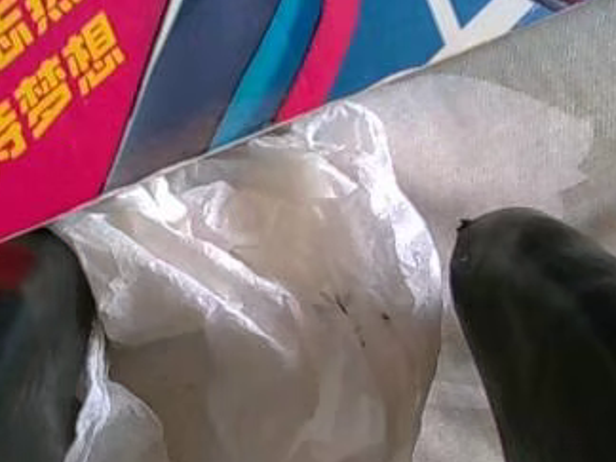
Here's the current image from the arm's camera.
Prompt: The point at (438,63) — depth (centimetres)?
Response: I'd estimate 9.9 cm.

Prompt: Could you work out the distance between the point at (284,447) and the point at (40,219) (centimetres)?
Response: That's roughly 4.0 cm.

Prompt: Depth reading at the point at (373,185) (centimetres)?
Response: Roughly 10.2 cm.

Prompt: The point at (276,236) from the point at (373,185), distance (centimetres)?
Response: They're about 1.5 cm apart.

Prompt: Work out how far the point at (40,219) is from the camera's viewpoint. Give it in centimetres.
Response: The point at (40,219) sits about 8.5 cm away.

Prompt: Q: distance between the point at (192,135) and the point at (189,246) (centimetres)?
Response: My estimate is 1.3 cm.

